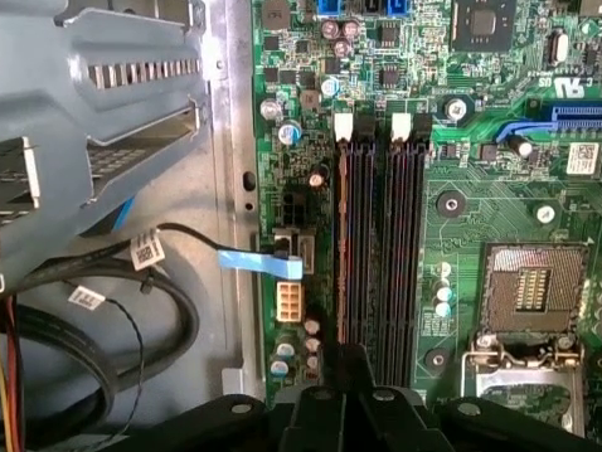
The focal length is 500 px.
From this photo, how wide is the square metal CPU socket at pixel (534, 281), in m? About 0.043 metres, judging by the image.
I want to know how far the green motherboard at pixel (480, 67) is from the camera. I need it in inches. I'd say 7.6 inches.
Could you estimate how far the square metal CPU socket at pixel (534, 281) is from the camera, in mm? Estimated at 217 millimetres.
